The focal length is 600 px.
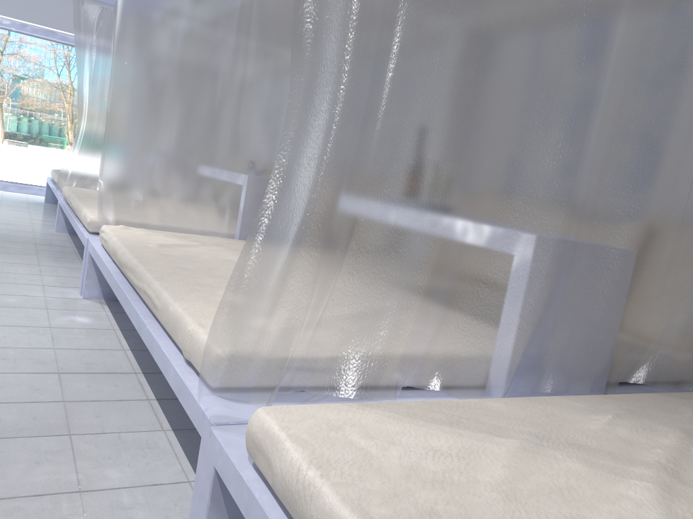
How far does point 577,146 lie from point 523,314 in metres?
0.41

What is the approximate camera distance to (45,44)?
861 cm

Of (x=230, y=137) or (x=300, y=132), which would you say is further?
(x=230, y=137)

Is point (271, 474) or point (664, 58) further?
point (664, 58)

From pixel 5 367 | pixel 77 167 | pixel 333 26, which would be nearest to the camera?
pixel 333 26

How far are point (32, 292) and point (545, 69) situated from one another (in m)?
2.63

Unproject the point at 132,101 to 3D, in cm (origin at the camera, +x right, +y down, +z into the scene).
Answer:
(-108, -80, 302)

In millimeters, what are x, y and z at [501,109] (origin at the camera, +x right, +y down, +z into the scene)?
(342, -333, 1328)

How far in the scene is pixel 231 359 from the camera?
3.85 feet

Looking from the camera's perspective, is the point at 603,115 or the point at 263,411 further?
the point at 603,115

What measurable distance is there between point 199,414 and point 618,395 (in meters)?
1.00

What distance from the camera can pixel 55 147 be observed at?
892 cm

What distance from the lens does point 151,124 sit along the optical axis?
10.1 feet

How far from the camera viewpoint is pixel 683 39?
1.56 m

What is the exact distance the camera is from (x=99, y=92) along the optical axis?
4927 mm

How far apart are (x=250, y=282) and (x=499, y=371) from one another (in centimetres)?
66

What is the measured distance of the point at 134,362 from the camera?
2.25 m

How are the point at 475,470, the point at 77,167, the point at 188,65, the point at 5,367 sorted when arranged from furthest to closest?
the point at 77,167
the point at 188,65
the point at 5,367
the point at 475,470

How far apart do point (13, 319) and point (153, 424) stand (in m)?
1.13

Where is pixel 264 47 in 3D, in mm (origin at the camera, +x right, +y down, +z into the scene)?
(-442, -1149, 3252)

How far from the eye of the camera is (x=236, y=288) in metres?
1.16

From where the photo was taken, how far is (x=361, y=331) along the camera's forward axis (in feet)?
4.12

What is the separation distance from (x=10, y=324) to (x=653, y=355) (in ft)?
7.78
